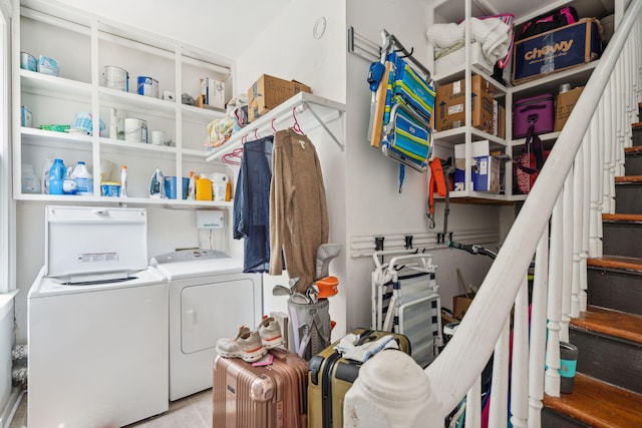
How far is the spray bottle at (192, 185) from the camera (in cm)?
286.9
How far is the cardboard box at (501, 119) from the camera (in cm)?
249.8
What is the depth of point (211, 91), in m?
3.018
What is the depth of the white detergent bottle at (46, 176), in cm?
232.4
